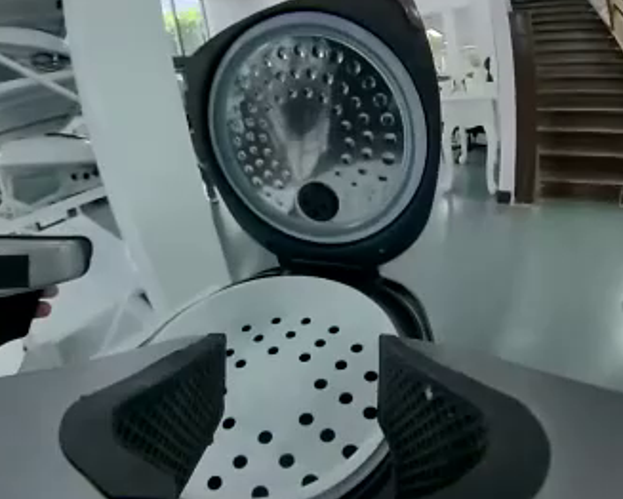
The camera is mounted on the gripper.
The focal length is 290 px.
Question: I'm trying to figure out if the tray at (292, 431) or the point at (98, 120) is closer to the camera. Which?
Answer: the tray at (292, 431)

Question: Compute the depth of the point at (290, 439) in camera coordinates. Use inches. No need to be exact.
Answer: about 8 in

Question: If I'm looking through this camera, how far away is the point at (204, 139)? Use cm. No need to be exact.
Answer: about 30 cm

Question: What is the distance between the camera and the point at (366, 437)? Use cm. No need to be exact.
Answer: about 20 cm

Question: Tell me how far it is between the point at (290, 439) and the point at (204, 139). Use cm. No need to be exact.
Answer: about 30 cm

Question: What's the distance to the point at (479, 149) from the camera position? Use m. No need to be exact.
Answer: about 2.99 m

